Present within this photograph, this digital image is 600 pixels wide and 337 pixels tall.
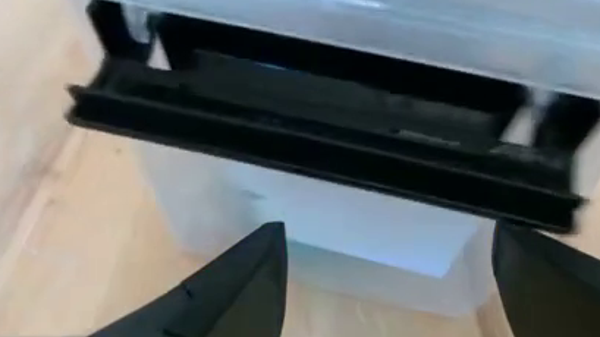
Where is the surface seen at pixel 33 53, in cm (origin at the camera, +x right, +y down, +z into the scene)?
(-17.4, -7.5, 32.8)

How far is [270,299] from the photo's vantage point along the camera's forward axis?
0.092 metres

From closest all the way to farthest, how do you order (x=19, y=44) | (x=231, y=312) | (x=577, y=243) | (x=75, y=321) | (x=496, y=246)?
(x=231, y=312) < (x=496, y=246) < (x=75, y=321) < (x=577, y=243) < (x=19, y=44)

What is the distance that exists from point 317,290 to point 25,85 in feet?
0.731

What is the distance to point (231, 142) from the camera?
10.4cm

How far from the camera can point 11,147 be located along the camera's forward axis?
0.888 ft

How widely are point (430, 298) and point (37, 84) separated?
26.3 cm

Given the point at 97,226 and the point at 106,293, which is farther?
the point at 97,226

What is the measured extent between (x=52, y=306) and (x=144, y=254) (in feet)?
0.136

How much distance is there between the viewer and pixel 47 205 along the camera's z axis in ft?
0.801

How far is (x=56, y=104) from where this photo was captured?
0.968ft

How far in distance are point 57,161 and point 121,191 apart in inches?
1.64

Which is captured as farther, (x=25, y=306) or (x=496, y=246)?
(x=25, y=306)

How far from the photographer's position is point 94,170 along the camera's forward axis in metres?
0.261

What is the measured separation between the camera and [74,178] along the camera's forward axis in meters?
0.257

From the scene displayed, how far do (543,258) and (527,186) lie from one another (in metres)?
0.017

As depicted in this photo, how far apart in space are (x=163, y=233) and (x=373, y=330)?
0.108 meters

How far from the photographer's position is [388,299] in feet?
0.696

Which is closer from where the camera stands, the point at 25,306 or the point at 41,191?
the point at 25,306

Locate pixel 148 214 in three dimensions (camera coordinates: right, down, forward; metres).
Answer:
(-0.073, 0.023, 0.242)

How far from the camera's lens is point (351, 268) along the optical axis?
0.212 m

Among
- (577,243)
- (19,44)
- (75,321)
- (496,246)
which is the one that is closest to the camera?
(496,246)

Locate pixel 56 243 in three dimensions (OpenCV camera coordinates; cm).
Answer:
(-11.1, 3.5, 23.0)
